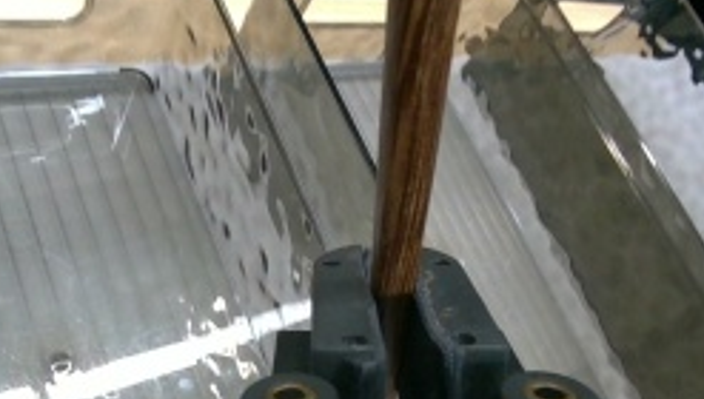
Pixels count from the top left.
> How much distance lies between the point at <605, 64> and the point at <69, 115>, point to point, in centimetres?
40.6 centimetres.
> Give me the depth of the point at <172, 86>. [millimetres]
276 millimetres.
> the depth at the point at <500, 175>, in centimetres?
37.9 centimetres.
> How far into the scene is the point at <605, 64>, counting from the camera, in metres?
0.504 metres.
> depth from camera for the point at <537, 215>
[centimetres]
36.8 centimetres.
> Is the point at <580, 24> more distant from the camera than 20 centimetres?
Yes.
